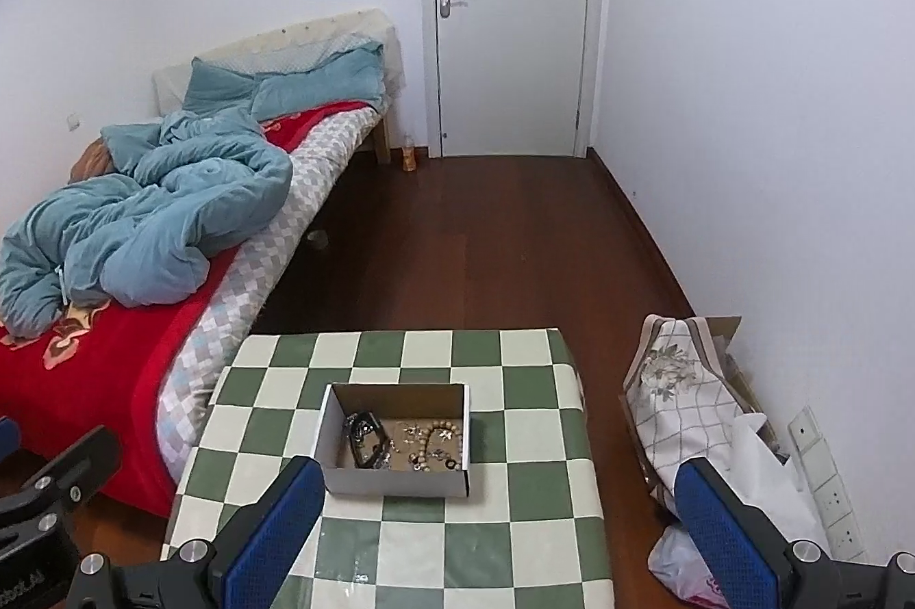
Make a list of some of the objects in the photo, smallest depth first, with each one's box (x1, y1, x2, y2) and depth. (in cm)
- grey cardboard box: [313, 383, 470, 497], 54.0 cm
- white plastic bag: [720, 413, 829, 554], 63.8 cm
- blue pillow: [182, 57, 258, 116], 168.7 cm
- blue pillow: [251, 44, 385, 121], 170.2 cm

